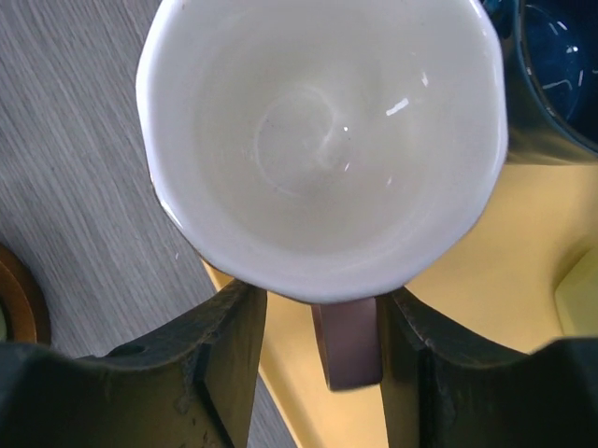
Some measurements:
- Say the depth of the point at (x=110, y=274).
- 0.202 m from the camera.
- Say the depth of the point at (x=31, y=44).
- 0.190 m from the camera.
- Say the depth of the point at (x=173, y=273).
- 0.203 m from the camera.
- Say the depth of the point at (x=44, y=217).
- 0.198 m from the camera.
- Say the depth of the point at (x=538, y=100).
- 0.117 m from the camera.
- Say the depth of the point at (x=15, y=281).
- 0.191 m from the camera.
